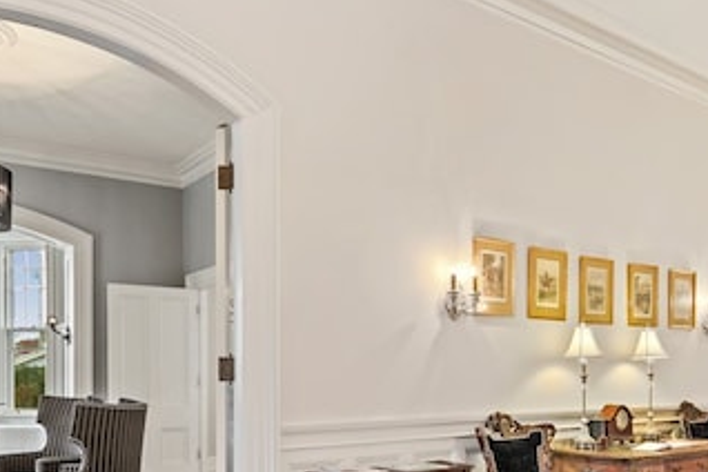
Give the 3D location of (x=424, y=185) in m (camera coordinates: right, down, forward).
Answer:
(0.42, -0.29, 4.62)

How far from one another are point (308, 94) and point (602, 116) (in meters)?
2.62

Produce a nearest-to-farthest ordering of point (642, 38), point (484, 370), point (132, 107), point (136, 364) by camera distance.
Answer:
1. point (484, 370)
2. point (642, 38)
3. point (132, 107)
4. point (136, 364)

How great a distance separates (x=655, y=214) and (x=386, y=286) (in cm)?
283

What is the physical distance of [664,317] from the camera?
238 inches

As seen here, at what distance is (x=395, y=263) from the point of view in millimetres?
4421

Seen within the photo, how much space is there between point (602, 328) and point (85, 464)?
367 centimetres

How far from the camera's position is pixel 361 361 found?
420 centimetres

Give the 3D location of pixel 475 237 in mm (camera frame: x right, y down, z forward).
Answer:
(762, 14, 4867)

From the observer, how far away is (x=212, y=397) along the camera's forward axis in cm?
855

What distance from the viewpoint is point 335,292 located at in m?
4.13

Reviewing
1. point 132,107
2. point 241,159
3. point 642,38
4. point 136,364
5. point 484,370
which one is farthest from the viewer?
point 136,364

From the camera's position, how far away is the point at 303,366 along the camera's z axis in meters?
3.96

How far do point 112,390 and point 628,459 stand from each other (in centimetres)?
549

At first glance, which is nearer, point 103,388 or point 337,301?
point 337,301

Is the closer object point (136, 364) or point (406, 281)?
point (406, 281)

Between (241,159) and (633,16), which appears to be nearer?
(241,159)

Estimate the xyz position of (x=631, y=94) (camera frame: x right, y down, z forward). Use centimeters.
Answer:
(213, -107, 604)

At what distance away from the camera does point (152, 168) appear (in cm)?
867

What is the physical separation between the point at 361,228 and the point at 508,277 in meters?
1.22

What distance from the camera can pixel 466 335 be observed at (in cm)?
474

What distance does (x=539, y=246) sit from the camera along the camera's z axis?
5.24 meters

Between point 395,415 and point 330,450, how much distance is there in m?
0.48
